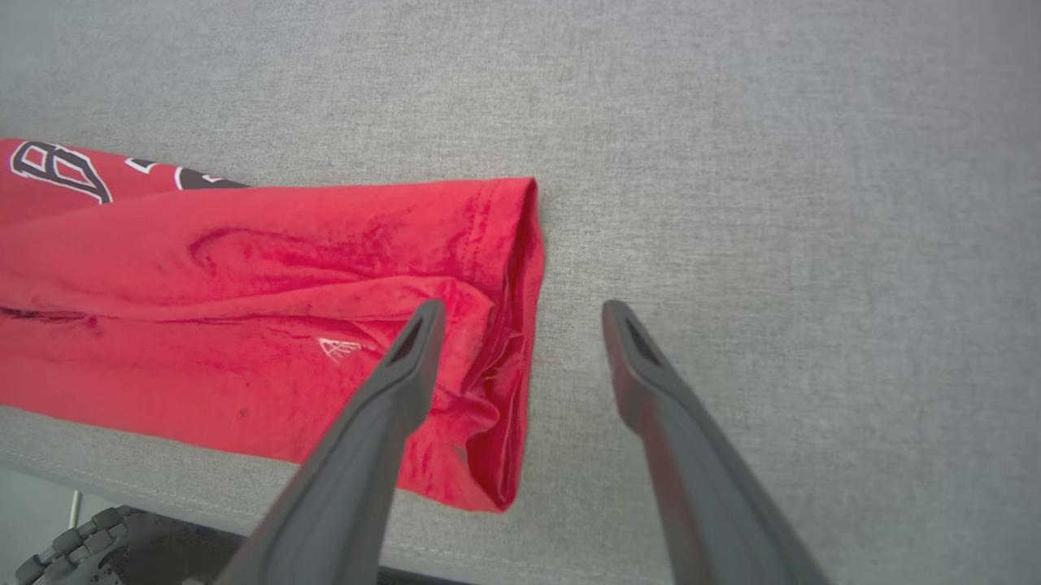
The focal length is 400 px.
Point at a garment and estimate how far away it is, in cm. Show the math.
Position in the image: (207, 303)
Edges: (252, 454), (272, 187)
Size in the image = √((272 - 252)² + (454 - 187)²) = 268 px
Real size ≈ 11.7 cm
Distance = focal length × real size / size in the image = 400 × 11.7 / 268 = 17.5 cm
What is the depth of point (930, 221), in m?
0.155
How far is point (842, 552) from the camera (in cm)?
14.1
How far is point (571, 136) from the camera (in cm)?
18.0
